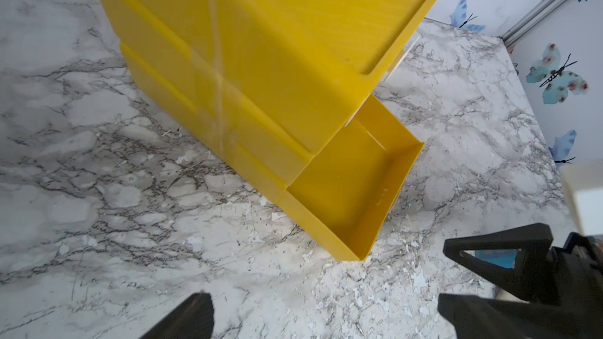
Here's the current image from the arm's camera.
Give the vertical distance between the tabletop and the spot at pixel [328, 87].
Its height is 218 millimetres.
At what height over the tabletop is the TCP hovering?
The tips are 221 millimetres up.
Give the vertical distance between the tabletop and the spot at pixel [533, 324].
It's 211 millimetres up.
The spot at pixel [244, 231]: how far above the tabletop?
It's 0 millimetres up.
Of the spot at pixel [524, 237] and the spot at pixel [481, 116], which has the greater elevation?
The spot at pixel [524, 237] is higher.
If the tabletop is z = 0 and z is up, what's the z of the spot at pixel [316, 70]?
It's 221 millimetres up.
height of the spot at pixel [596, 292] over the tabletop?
It's 224 millimetres up.
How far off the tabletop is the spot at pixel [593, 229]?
It's 255 millimetres up.
